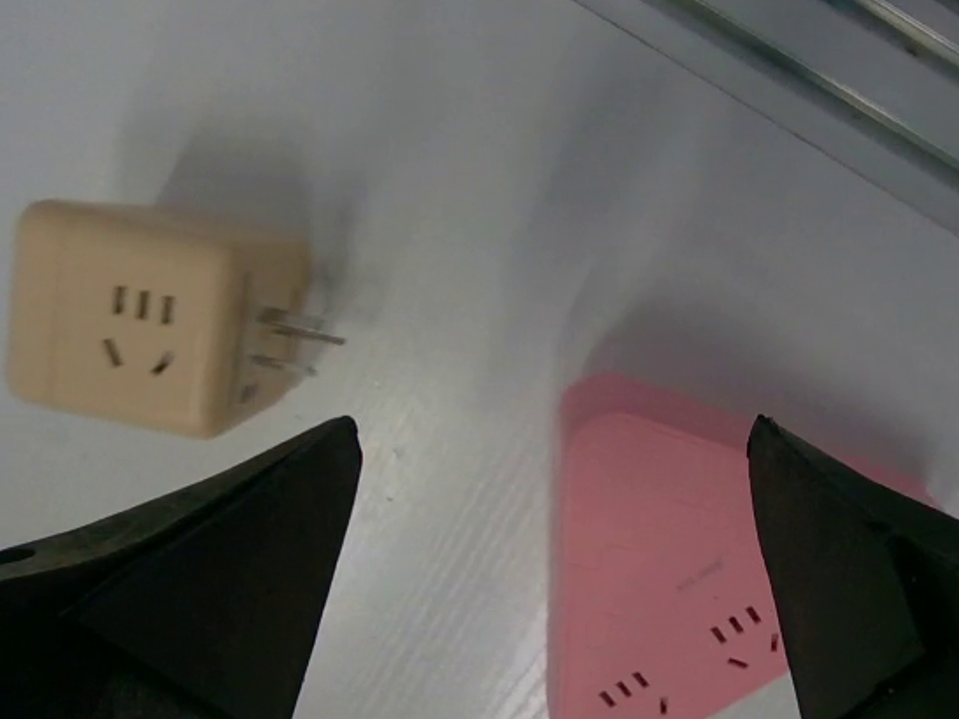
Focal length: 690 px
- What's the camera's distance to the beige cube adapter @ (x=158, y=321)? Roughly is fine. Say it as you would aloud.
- Eighteen centimetres.
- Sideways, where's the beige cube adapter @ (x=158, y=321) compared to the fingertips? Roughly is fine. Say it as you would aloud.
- Ten centimetres left.
